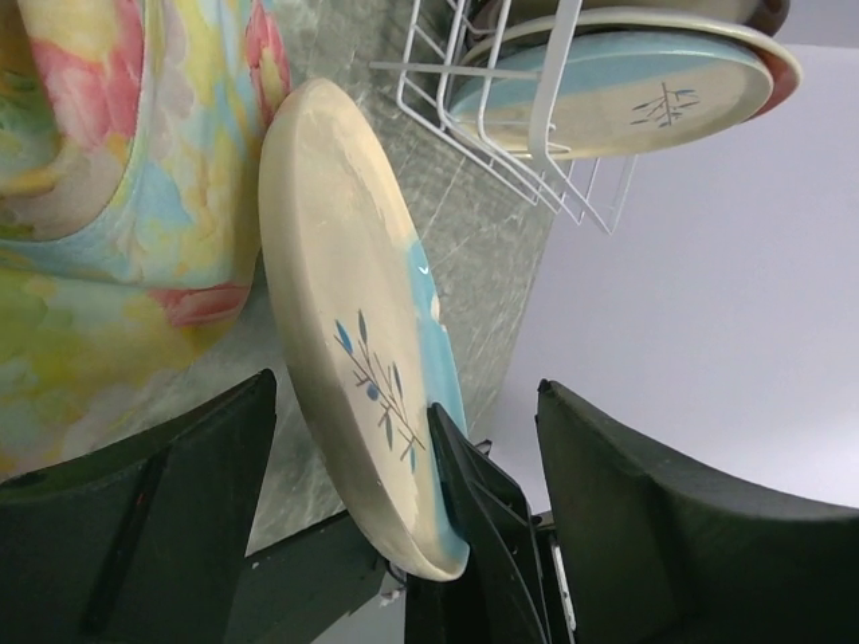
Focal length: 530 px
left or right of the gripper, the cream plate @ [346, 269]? Left.
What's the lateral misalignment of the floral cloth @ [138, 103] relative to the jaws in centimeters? 5.0 centimetres to the left.
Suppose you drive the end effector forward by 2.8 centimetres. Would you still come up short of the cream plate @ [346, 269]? Yes.
